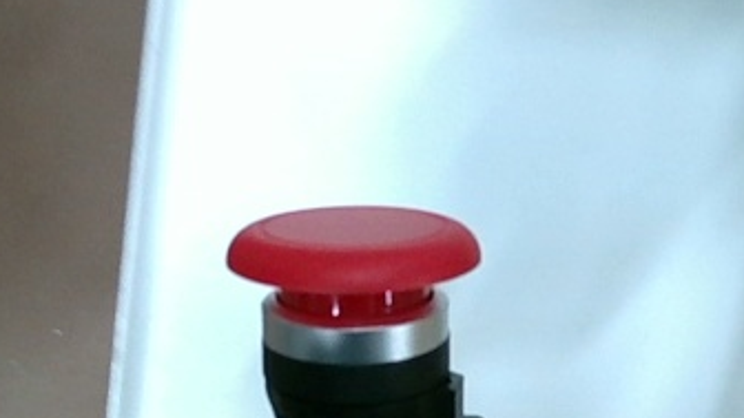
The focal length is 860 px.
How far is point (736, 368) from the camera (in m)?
0.260
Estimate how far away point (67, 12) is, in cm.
34.8
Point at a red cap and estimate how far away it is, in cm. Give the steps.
Pixel: (342, 264)
Edge pixels: (231, 265), (474, 265)
Size in pixels = 474 − 231 = 243 px
Real size ≈ 3.9 cm
Depth = focal length × real size / size in pixels = 860 × 3.9 / 243 = 13.8 cm
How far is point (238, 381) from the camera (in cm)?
24.2
